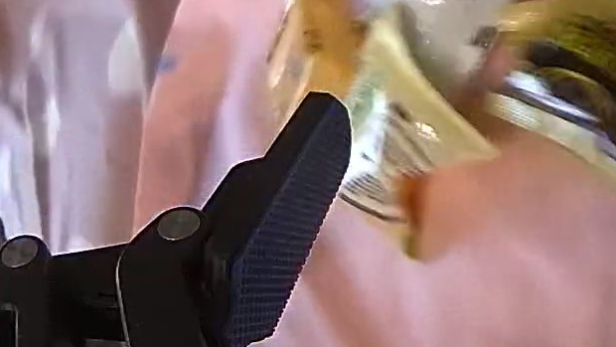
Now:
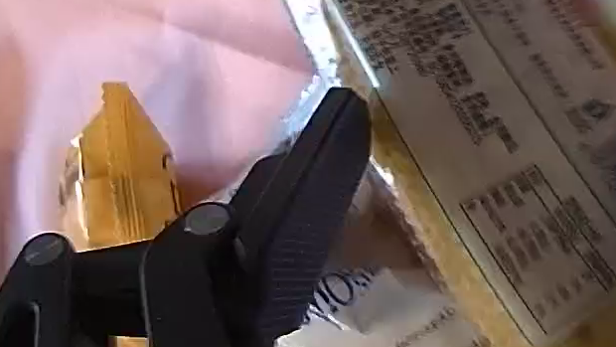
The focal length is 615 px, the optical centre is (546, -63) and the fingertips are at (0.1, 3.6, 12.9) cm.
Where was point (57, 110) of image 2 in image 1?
[256, 44]
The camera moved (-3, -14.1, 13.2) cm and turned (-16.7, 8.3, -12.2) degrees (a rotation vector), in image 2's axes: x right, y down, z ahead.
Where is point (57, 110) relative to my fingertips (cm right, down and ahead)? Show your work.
In image 1: (256, 44)
Lens distortion: too large to triangulate
Estimated depth ≈ 17.6 cm
Right of the camera ≈ -19.1 cm
Down from the camera ≈ 6.8 cm
From the fingertips = (right, down, depth) - fingertips = (-19.1, 6.8, 17.6) - (0.1, 3.6, 12.9) = (-19.2, 3.2, 4.7) cm
Would the fingertips close on that exact spot? no
